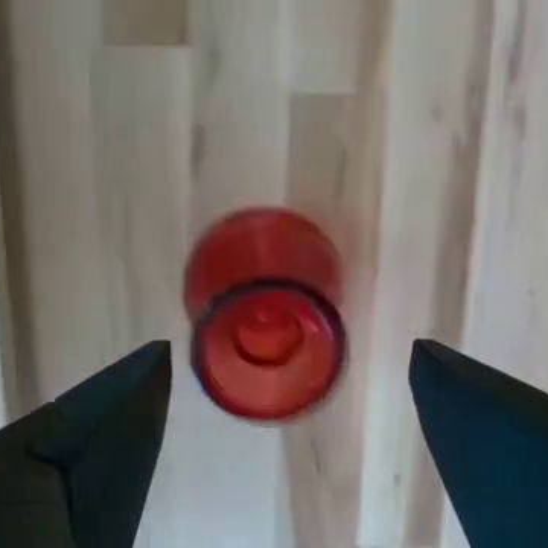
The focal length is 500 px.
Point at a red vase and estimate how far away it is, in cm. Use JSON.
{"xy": [271, 341], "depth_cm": 14.4}
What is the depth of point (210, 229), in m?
0.230
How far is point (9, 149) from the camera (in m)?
0.223
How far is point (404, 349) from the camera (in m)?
0.241
